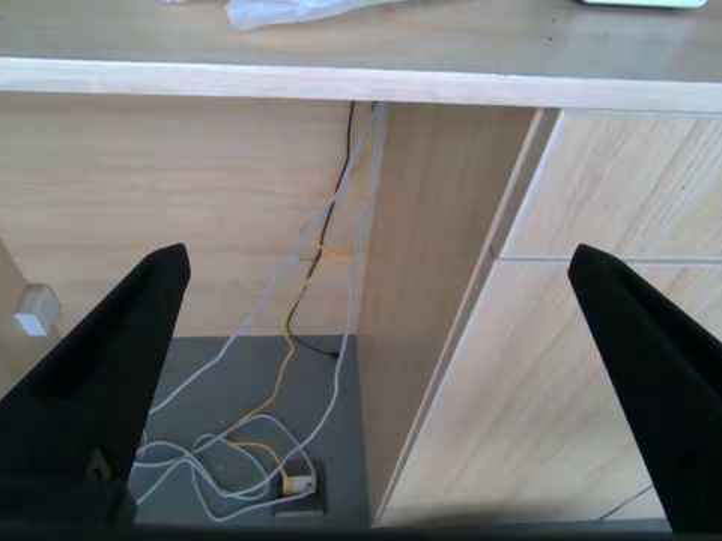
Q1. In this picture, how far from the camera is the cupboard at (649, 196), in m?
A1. I'd say 0.377 m.

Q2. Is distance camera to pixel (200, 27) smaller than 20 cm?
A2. no

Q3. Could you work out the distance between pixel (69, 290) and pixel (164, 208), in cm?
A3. Approximately 35.8 cm.

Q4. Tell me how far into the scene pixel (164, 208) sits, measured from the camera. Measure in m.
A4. The depth is 0.931 m.

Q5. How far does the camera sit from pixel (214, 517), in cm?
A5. Roughly 98.2 cm.

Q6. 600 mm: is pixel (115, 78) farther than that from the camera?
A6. no

